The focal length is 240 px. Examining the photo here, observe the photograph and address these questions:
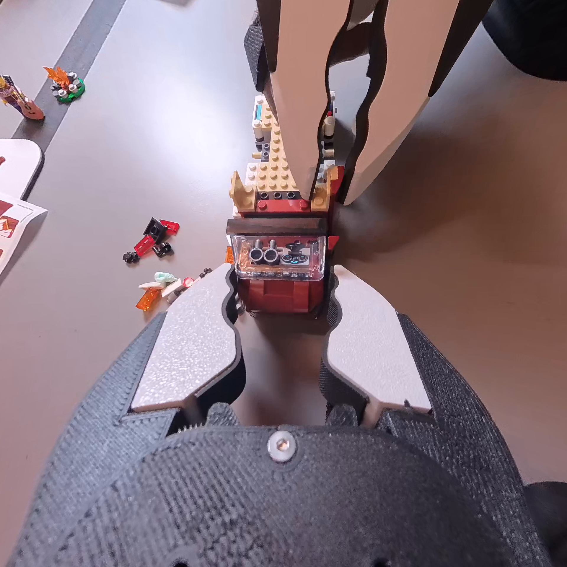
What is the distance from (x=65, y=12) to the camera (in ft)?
0.971

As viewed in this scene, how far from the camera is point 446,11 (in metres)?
0.090

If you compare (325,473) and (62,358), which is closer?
(325,473)

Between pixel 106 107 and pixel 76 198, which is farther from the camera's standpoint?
pixel 106 107

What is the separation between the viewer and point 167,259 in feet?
0.603

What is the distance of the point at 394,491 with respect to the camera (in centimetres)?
4.4

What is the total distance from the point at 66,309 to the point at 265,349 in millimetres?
156

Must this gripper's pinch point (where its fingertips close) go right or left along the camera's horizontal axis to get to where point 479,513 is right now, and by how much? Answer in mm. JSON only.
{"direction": "right", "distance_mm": 35}

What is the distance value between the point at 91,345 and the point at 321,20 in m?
0.225

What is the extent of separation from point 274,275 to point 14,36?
47.2cm

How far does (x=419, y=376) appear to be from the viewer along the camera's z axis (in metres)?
0.069

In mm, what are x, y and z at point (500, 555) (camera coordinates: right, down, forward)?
(34, 43, 38)

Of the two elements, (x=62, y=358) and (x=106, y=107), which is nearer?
(x=62, y=358)

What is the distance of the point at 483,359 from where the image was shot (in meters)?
0.142

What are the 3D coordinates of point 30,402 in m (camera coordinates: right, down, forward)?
(-0.173, 0.081, 0.163)

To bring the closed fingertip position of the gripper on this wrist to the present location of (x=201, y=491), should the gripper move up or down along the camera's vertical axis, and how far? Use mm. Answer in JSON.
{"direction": "down", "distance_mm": 47}

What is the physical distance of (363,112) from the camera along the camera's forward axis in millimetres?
110

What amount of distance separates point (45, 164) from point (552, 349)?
0.422 meters

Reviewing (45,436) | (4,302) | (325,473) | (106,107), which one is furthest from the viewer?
(106,107)

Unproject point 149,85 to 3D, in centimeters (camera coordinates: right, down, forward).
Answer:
(-13.6, -20.1, 24.2)

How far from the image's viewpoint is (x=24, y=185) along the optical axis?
215 millimetres

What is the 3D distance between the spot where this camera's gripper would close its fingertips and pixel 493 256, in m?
0.141

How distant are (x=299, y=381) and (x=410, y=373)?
0.301ft

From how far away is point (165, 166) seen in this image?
0.690ft

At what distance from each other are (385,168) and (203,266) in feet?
0.523

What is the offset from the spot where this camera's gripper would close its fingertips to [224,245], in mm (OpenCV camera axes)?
(-45, -20, 38)

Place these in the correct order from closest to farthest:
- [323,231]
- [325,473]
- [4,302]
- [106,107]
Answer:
[325,473] → [323,231] → [4,302] → [106,107]
